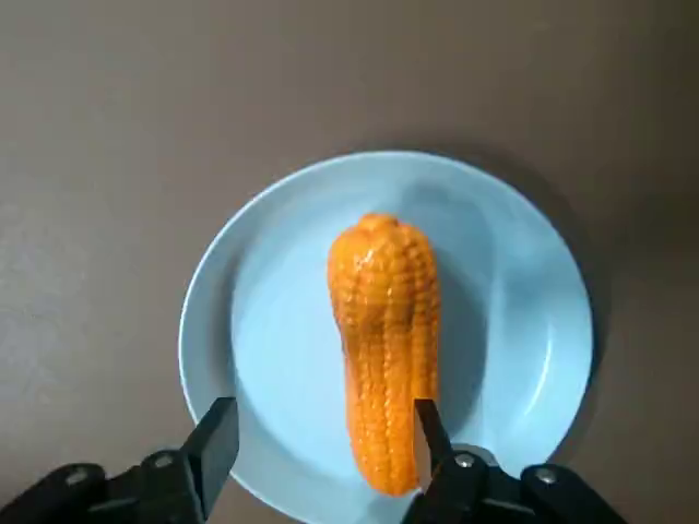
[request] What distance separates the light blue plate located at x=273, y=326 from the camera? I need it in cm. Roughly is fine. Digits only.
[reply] 20
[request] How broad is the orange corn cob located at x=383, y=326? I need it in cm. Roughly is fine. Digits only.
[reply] 4
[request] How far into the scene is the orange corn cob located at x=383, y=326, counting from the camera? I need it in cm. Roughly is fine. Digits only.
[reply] 16
